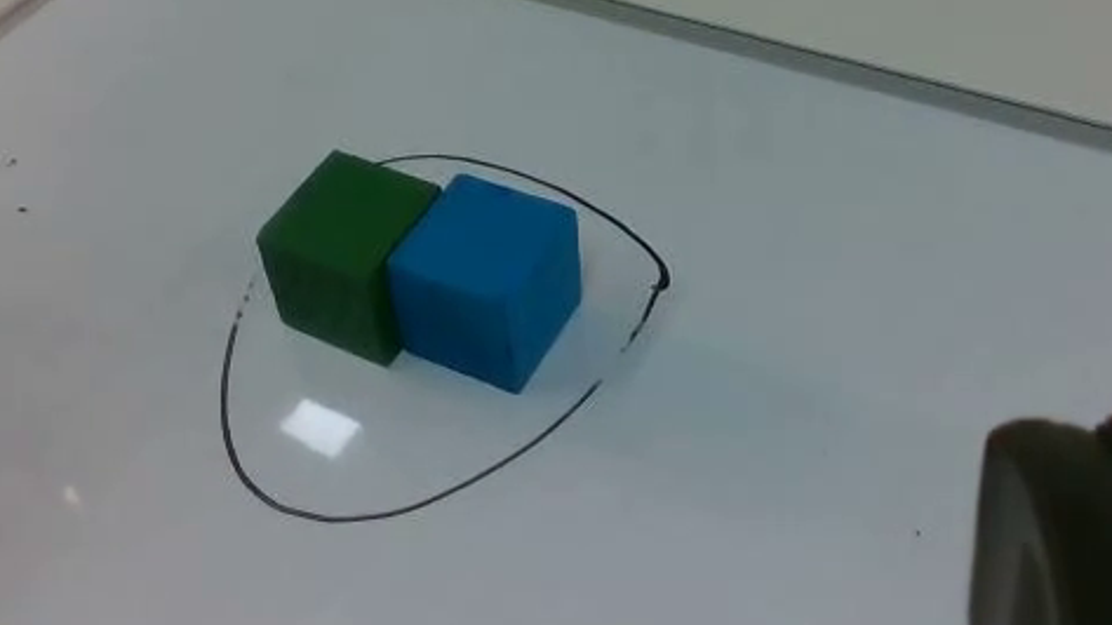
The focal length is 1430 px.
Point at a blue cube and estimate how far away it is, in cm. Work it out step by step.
Pixel: (485, 278)
Endpoints: (450, 368), (519, 190)
Size in the image = √((519 − 450)² + (368 − 190)²) = 191 px
True size ≈ 6.9 cm
Distance from the camera = focal length × true size ÷ size in the image = 1430 × 6.9 ÷ 191 = 51.7 cm
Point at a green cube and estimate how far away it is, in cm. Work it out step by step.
Pixel: (330, 243)
Endpoints: (314, 335), (373, 164)
Size in the image = √((373 − 314)² + (335 − 164)²) = 181 px
True size ≈ 6.7 cm
Distance from the camera = focal length × true size ÷ size in the image = 1430 × 6.7 ÷ 181 = 52.9 cm
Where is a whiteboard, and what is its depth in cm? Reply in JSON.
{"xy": [27, 269], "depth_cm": 57.9}
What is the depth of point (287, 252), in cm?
50.5
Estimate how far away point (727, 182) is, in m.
0.589
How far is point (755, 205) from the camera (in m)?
0.578
